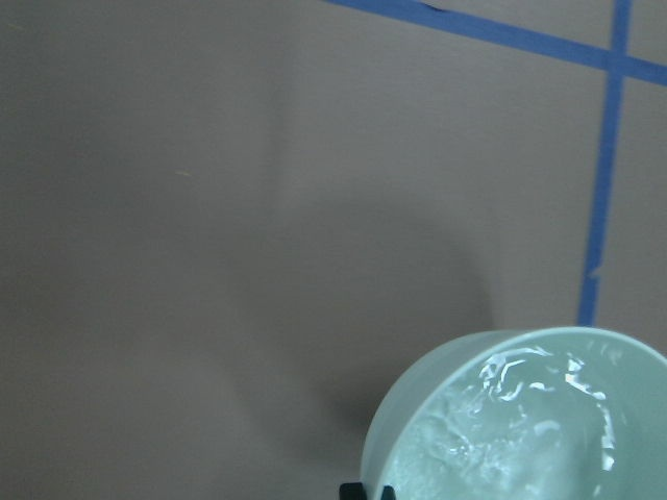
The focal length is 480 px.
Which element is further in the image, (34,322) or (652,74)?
(652,74)

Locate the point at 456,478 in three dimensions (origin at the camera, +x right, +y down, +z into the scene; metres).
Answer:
(0.051, 0.094, 0.200)

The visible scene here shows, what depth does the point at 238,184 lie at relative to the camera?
0.680 ft

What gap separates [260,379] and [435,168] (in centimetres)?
12.4

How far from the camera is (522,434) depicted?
0.204 metres

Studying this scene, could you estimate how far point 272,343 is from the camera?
0.699 feet

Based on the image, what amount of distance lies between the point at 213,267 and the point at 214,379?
49 mm

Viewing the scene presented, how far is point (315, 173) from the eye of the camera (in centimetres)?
21.3

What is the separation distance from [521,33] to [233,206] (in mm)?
157

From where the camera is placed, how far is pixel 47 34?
0.191 metres

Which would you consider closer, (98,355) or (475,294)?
(98,355)

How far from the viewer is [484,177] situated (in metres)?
0.228

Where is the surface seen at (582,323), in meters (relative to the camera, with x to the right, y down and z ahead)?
(0.124, 0.036, 0.242)

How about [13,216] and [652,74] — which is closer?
[13,216]

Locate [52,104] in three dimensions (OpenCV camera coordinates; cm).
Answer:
(-11.2, -5.9, 19.3)

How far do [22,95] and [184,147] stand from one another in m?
0.065

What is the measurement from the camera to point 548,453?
0.206 m

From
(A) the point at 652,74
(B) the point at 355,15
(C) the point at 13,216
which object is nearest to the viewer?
(C) the point at 13,216

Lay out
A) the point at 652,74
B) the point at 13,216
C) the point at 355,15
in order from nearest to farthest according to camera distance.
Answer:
the point at 13,216 < the point at 355,15 < the point at 652,74

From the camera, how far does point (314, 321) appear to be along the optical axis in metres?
0.216

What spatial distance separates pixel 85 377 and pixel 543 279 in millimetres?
212

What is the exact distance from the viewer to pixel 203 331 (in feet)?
0.680
